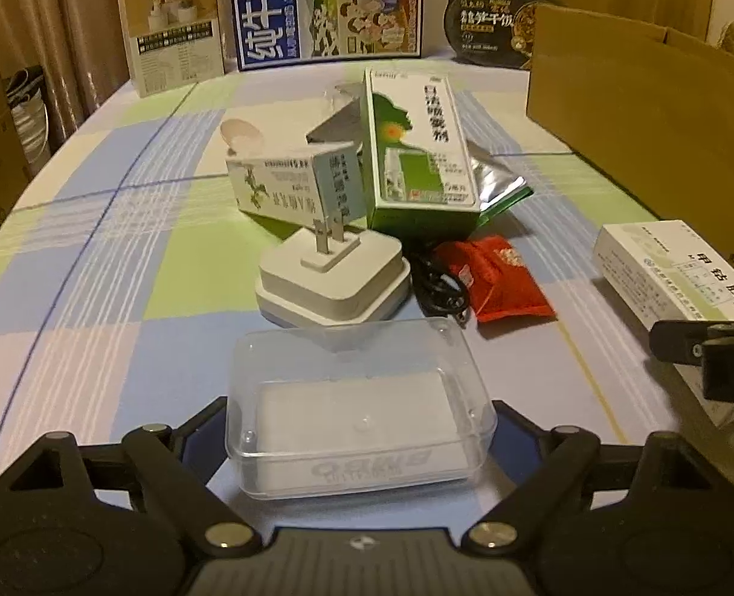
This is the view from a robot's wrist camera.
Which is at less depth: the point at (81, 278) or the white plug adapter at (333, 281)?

The point at (81, 278) and the white plug adapter at (333, 281) differ in depth, and the closer of them is the white plug adapter at (333, 281).

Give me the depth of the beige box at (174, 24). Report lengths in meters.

The beige box at (174, 24) appears at a camera distance of 0.494 m.

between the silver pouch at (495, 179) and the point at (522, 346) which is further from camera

Of the silver pouch at (495, 179) and the point at (522, 346), the more remote from the camera is the silver pouch at (495, 179).

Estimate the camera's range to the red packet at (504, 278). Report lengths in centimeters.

In this image, the depth of the red packet at (504, 278) is roughly 21.3 cm.

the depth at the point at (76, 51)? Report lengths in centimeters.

The point at (76, 51) has a depth from the camera of 114.5 cm.

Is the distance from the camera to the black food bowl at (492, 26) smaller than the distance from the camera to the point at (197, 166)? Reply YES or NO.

NO

